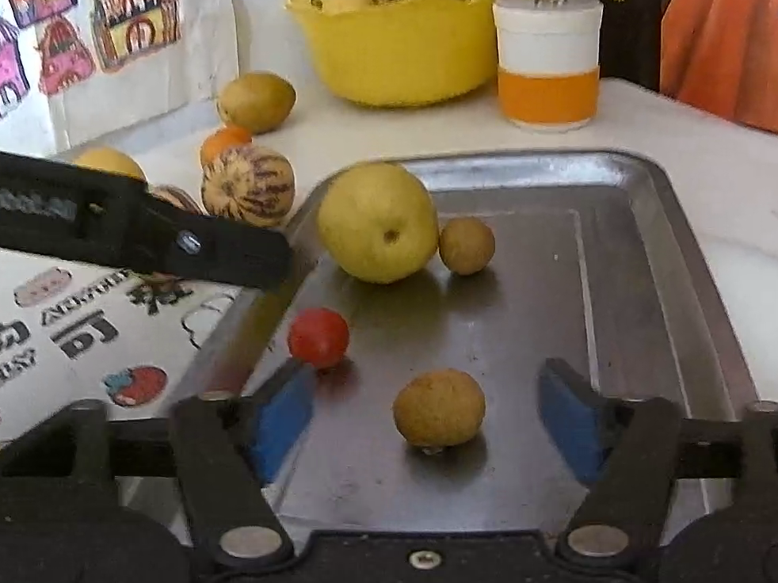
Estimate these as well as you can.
- Suppose the frame were flipped horizontally; would the orange-and-white cup then be rightward of the large yellow fruit at (377, 216)?
- no
- After turning the printed photo 360 degrees, which side of the large yellow fruit at (377, 216) is the orange-and-white cup on, right or left?
- right
